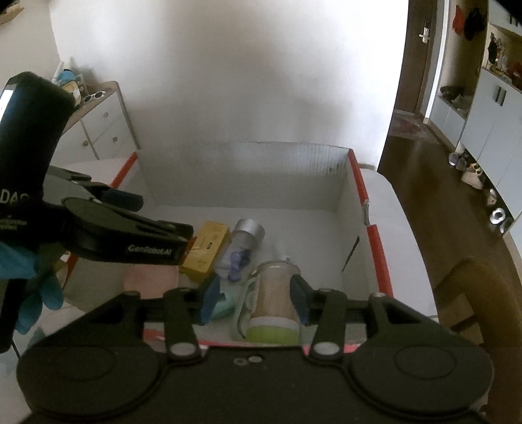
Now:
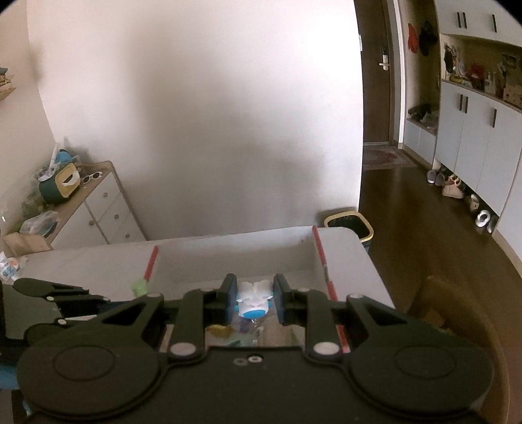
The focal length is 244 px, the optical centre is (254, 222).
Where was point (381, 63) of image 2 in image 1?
[421, 34]
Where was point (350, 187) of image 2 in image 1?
[373, 144]
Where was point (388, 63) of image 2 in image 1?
[429, 36]
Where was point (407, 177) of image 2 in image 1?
[428, 152]
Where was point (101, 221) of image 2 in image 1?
[97, 142]
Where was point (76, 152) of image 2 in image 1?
[80, 71]
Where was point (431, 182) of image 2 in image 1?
[451, 164]
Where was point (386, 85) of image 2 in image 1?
[422, 57]
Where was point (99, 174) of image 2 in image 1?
[101, 93]
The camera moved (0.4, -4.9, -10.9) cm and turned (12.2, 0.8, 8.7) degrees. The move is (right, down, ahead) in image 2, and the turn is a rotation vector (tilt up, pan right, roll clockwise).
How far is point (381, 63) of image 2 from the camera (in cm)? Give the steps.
In image 1: (421, 34)
Lens distortion: too large to triangulate
Depth by eye ≈ 203.1 cm
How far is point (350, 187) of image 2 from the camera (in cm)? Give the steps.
In image 1: (373, 144)
Lens distortion: too large to triangulate
Depth by eye ≈ 125.8 cm
